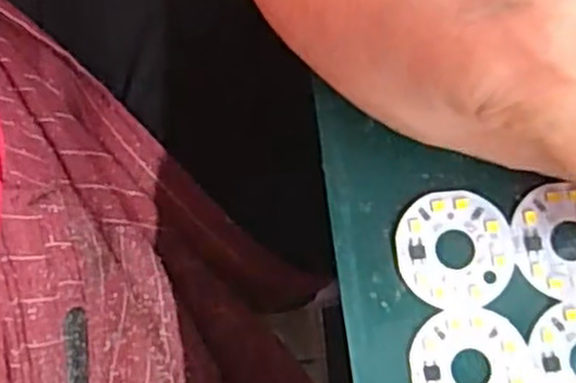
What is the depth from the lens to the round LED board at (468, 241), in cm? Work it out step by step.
Edges: (394, 248), (515, 249)
Physical span across the line of sight ≈ 3.2 cm
Apparent span = √((515 - 394)² + (249 - 248)²) = 121 px
Focal length ≈ 740 px
Distance from the camera = focal length × physical span / apparent span = 740 × 3.2 / 121 = 19.6 cm
